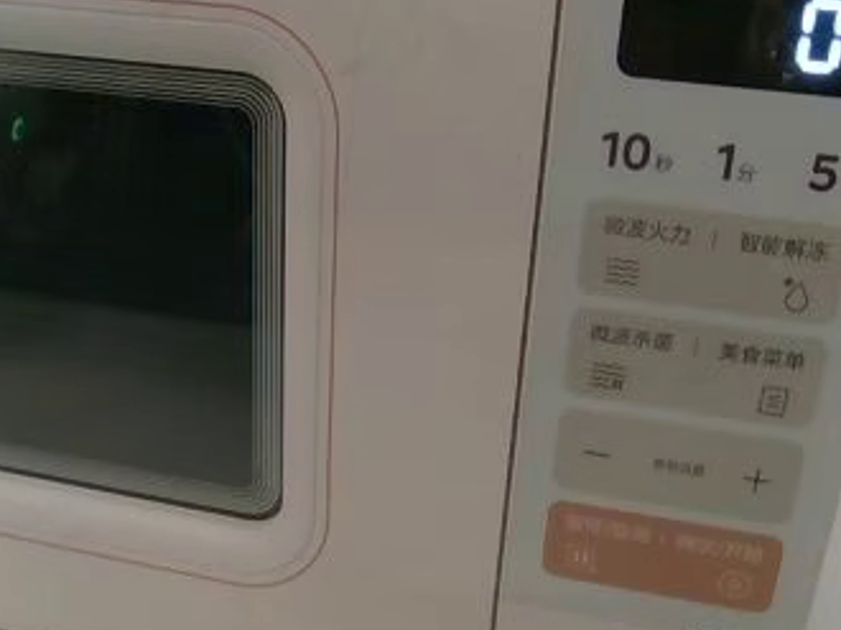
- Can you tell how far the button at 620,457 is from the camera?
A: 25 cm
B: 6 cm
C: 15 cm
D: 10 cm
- A
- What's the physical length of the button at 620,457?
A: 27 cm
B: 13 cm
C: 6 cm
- C
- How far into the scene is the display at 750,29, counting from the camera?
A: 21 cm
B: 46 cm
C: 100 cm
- A
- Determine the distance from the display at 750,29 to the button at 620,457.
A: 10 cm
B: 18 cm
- A
